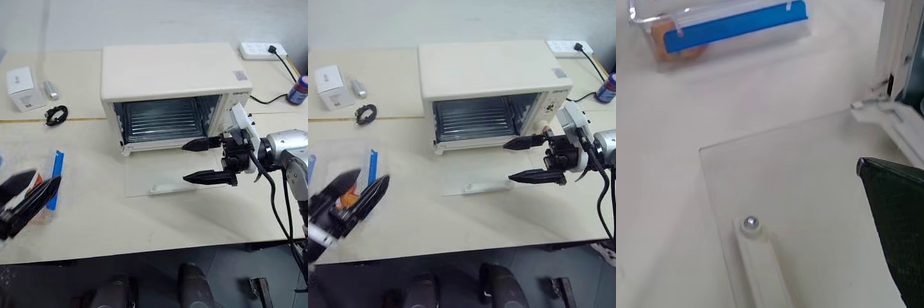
- straight-line distance the food container at (724,1) to point (810,52) (inches): 4.2
- straight-line distance point (679,237) to point (663,52) (inches): 8.6
- straight-line distance point (754,266) to point (917,301) (inches): 6.1
- straight-line distance point (815,298) to point (635,54) (inches): 13.5
